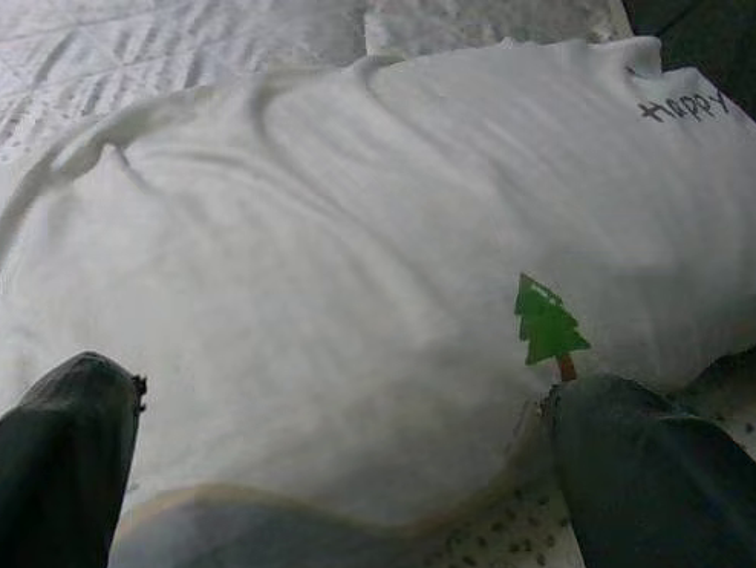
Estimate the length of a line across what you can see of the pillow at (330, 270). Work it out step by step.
True span ≈ 27.5 cm
Endpoints: (234, 86), (458, 513)
Span in pixels = sqrt((458 - 234)^2 + (513 - 86)^2) = 482 px
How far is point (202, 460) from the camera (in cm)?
24.7
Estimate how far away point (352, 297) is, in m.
0.285
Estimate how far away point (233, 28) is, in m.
0.711
